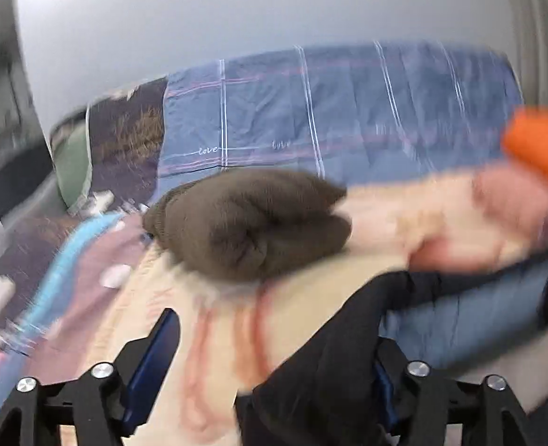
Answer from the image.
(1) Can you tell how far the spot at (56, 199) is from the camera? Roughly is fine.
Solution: Roughly 102 cm.
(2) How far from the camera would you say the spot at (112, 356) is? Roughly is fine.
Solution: Roughly 32 cm.
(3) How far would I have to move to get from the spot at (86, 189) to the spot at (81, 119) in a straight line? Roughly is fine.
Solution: Roughly 33 cm.
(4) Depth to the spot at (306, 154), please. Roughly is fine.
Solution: Roughly 91 cm.
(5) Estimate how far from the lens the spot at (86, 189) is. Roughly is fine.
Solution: Roughly 99 cm.
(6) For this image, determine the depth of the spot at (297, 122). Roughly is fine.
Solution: Roughly 93 cm.
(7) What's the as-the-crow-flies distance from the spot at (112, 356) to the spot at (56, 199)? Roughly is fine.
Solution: Roughly 106 cm.
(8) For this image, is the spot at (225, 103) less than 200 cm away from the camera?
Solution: Yes.
